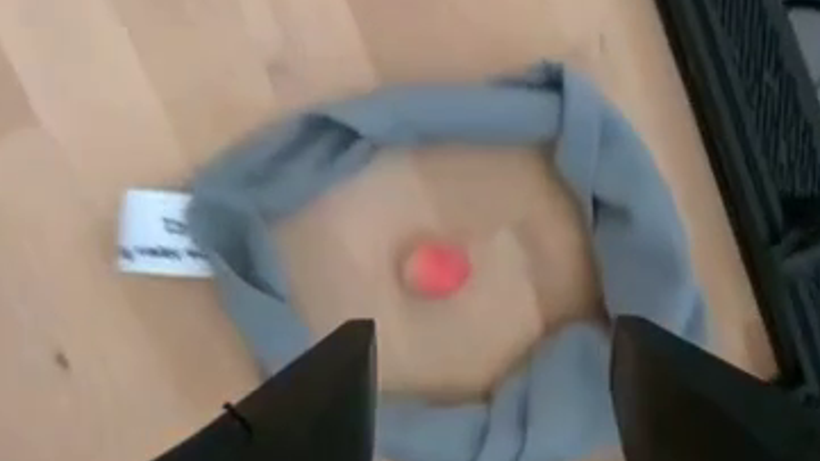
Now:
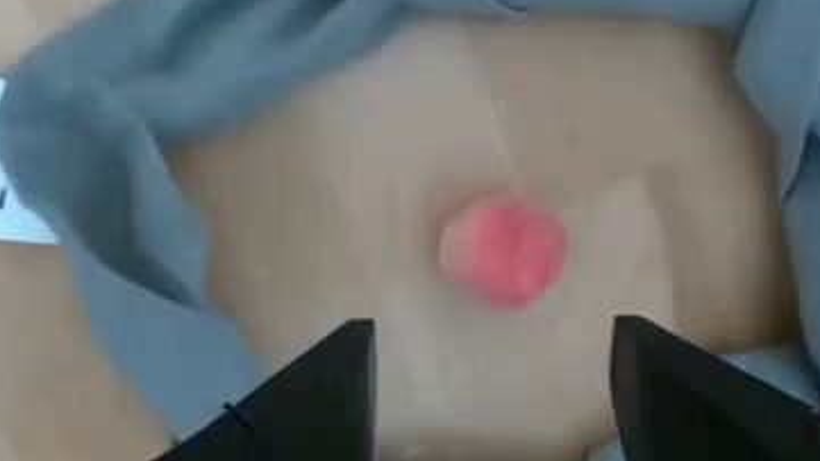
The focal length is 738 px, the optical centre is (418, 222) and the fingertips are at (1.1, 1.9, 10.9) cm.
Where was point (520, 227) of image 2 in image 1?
[446, 257]
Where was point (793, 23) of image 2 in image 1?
[576, 145]
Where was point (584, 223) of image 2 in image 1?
[482, 253]
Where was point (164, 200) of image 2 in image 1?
[268, 249]
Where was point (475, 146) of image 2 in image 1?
[419, 215]
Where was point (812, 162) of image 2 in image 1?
[600, 213]
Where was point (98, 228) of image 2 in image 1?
[236, 264]
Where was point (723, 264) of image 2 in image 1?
[561, 272]
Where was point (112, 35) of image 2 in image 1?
[236, 168]
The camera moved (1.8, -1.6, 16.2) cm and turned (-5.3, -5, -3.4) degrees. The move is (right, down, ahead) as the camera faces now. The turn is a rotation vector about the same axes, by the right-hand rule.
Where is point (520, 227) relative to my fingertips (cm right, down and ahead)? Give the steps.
Same point in image 1: (446, 257)
Lens distortion: small
With the camera's turn undone = (446, 257) rotated by (5.3, 5, 3.4) degrees = (511, 192)
Parallax in y = 192 - 227 = -35 px
Pixels from centre = 192 - 222 = -30 px
Depth = (focal length · move down - pixels from centre · move ahead) / parallax = (738 · (-1.6) - (-30) · 16.2) / (-35) = (-1180.8 - (-486)) / (-35) = -694.8 / (-35) = 19.9 cm
Right of the camera = (x - centre x) · depth / focal length = (520 - 418) · 19.9 / 738 = 2.8 cm
Down from the camera = (y - centre y) · depth / focal length = (227 - 222) · 19.9 / 738 = 0.1 cm
Offset = (right, down, depth) - fingertips = (2.8, 0.1, 19.9) - (1.1, 1.9, 10.9) = (1.7, -1.8, 9.0) cm
Between the fingers? no
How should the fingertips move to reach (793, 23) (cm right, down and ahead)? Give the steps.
Same point in image 1: (576, 145)
Lens distortion: small
With the camera's turn undone = (576, 145) rotated by (5.3, 5, 3.4) degrees = (654, 84)
Parallax in x = 654 - 793 = -139 px
Pixels from centre = 654 - 418 = 236 px
Depth = (focal length · move right - pixels from centre · move ahead) / parallax = (738 · 1.8 - 236 · 16.2) / (-139) = (1328.4 - 3823.2) / (-139) = -2494.8 / (-139) = 17.9 cm
Right of the camera = (x - centre x) · depth / focal length = (793 - 418) · 17.9 / 738 = 9.1 cm
Down from the camera = (y - centre y) · depth / focal length = (23 - 222) · 17.9 / 738 = -4.8 cm
Offset = (right, down, depth) - fingertips = (9.1, -4.8, 17.9) - (1.1, 1.9, 10.9) = (8.0, -6.7, 7.0) cm
Between the fingers? no
